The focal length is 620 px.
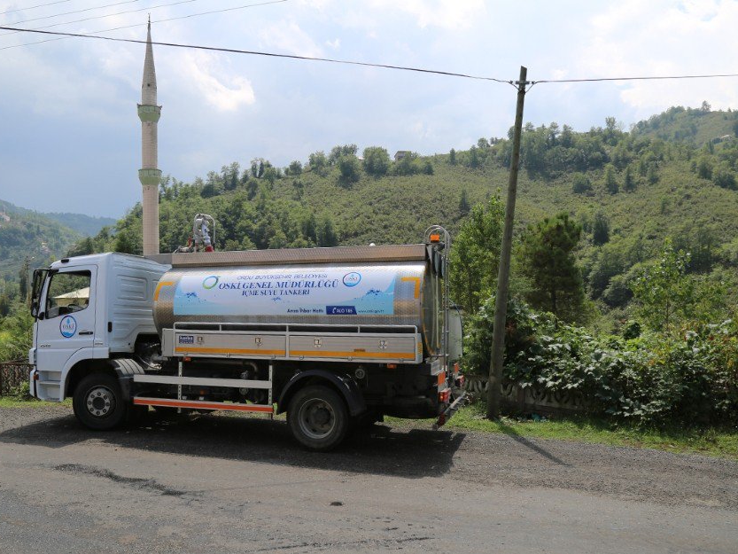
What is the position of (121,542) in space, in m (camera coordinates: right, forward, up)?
(-2.20, 5.52, -2.36)

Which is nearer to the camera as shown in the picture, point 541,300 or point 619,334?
point 619,334

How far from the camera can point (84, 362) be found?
35.0ft

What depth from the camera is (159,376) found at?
394 inches

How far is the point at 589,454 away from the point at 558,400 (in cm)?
262

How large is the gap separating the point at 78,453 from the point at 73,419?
2975 mm

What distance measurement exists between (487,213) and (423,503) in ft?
91.1

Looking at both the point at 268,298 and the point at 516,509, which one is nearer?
the point at 516,509

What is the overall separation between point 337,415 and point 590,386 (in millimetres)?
4865

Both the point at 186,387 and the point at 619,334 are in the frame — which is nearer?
the point at 186,387

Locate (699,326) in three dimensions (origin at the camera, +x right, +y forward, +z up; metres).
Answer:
(5.84, 11.13, -0.88)

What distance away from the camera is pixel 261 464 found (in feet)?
27.2

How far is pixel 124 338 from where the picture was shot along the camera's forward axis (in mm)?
10704

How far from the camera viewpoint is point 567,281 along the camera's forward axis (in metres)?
33.7

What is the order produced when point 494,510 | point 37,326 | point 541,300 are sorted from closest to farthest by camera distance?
point 494,510
point 37,326
point 541,300

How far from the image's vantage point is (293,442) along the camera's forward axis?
959cm

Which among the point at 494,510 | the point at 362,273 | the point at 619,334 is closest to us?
the point at 494,510

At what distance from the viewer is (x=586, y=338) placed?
12.0 m

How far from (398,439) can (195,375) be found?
3384 millimetres

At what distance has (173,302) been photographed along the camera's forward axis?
393 inches

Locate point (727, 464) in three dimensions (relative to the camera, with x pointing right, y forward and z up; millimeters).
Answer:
(4755, 8346, -2490)

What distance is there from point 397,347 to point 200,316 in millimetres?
3338

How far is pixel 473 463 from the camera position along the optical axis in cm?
846
